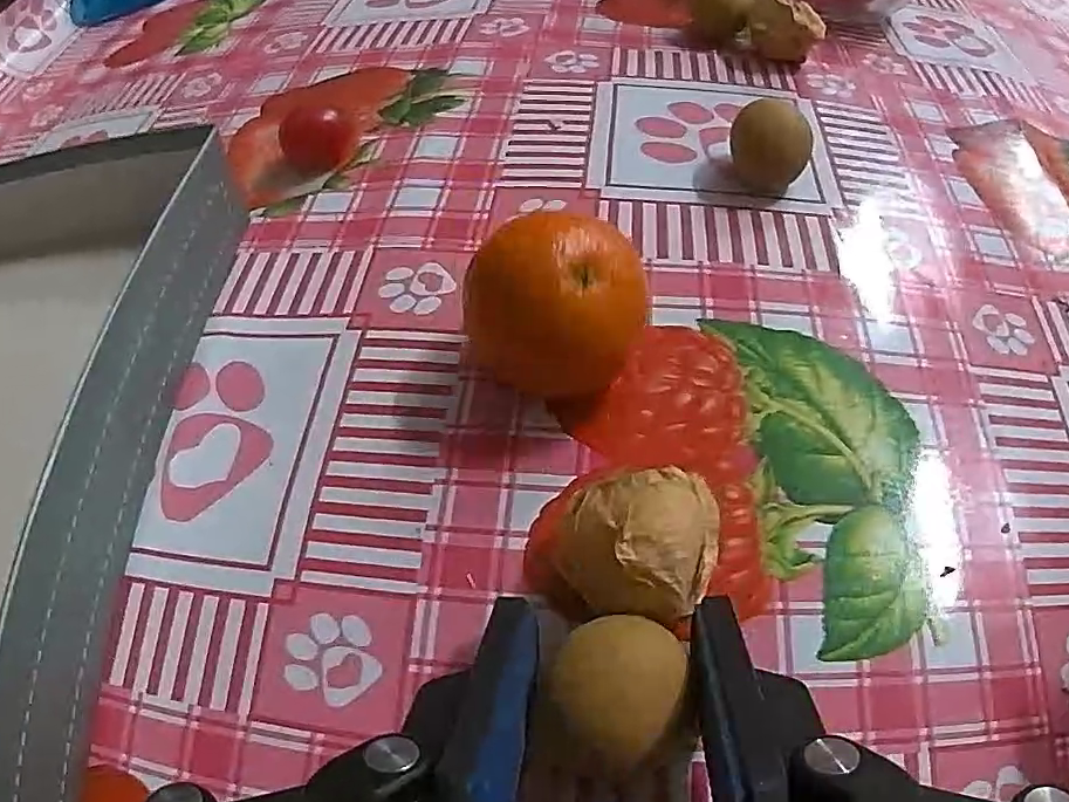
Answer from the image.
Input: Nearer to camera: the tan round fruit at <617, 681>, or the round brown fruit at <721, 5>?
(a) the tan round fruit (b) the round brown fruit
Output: a
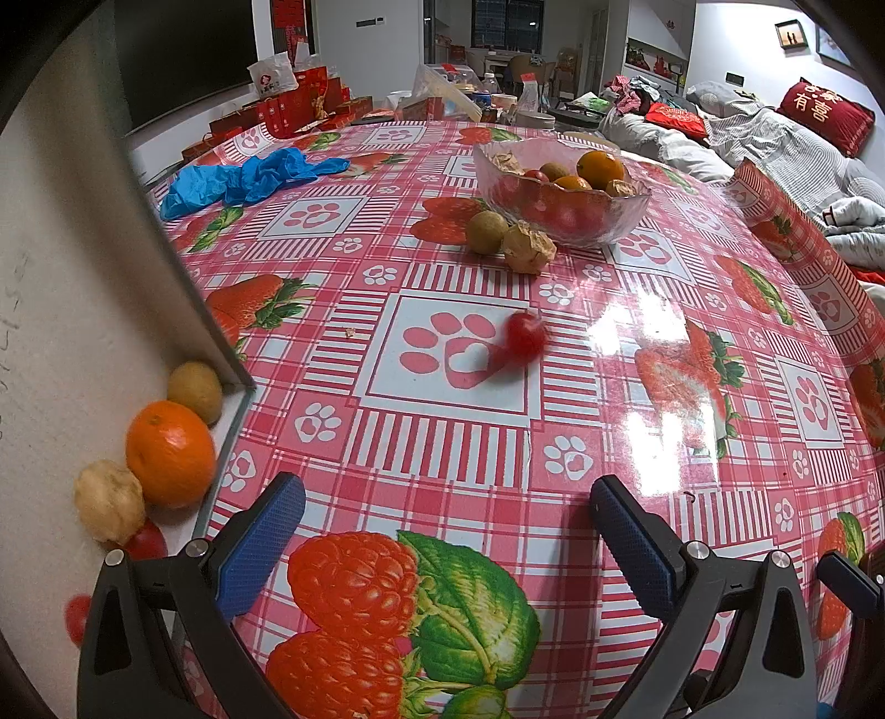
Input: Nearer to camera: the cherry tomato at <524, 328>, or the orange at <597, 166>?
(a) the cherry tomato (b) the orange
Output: a
